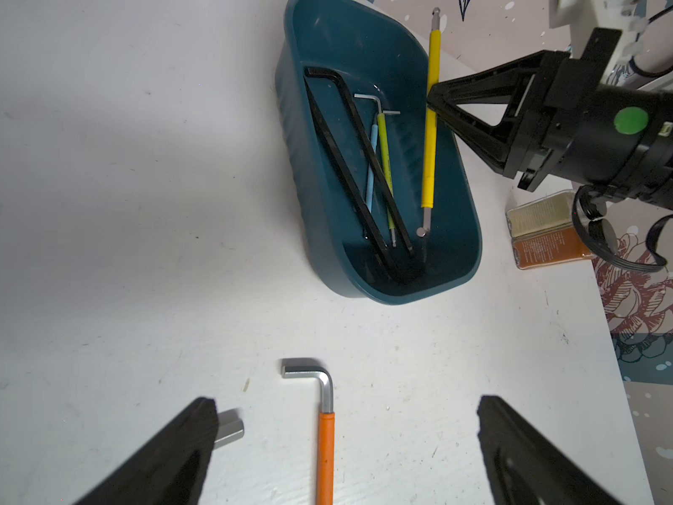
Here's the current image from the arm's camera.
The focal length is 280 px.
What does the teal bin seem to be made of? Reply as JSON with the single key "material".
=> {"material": "plastic"}
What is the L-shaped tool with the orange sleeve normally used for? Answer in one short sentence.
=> It is used to turn screws or bolts that have hexagonal sockets.
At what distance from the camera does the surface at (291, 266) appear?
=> approx. 23.4 cm
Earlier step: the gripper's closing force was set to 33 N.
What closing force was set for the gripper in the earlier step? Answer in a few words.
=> 33 N
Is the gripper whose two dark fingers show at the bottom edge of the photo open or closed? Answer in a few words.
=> Open, fingers wide apart
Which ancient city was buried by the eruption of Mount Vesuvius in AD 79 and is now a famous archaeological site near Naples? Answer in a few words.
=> Pompeii
